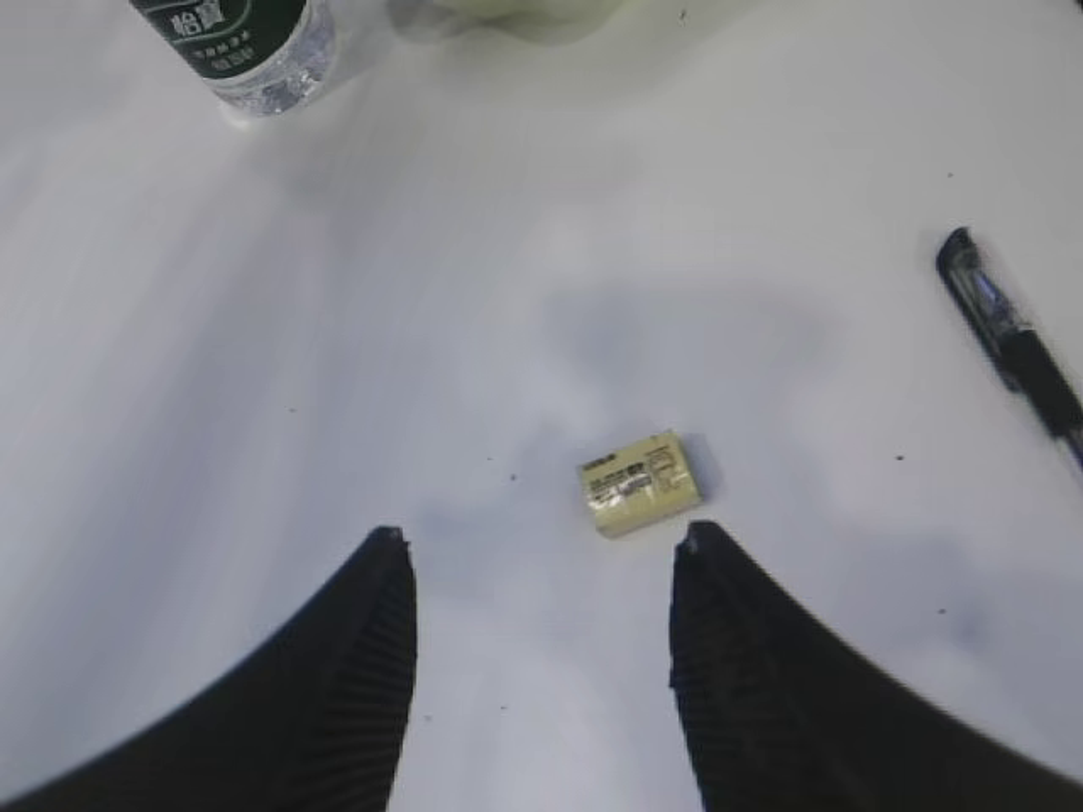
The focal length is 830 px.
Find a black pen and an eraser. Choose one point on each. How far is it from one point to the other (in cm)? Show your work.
Black pen: at (1016, 347), depth: about 23.2 cm
Eraser: at (640, 481), depth: about 24.6 cm
Difference in the image plane: about 10.9 cm
Depth difference = 24.6 - 23.2 = 1.4 cm
Distance = sqrt(difference in the image plane^2 + depth difference^2) = sqrt(10.9^2 + 1.4^2) = 11.0 cm
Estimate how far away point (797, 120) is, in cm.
29.6
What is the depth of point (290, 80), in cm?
37.9
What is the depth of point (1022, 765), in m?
0.065
